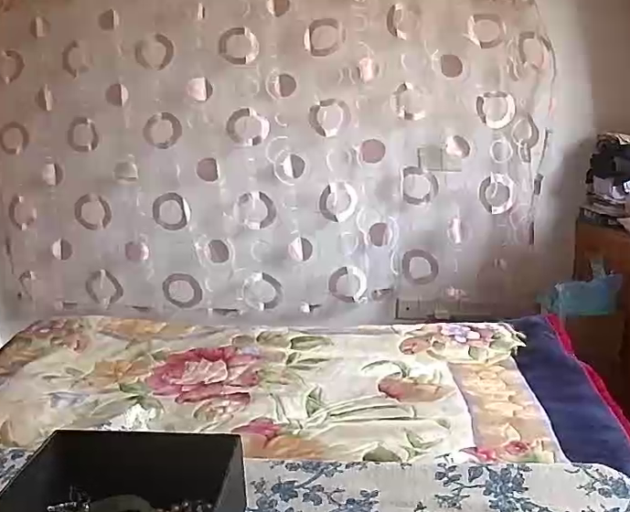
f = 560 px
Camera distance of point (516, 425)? 99 centimetres
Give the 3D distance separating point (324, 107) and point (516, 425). 144 centimetres
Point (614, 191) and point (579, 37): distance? 64 centimetres
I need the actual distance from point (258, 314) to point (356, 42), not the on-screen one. 115 centimetres
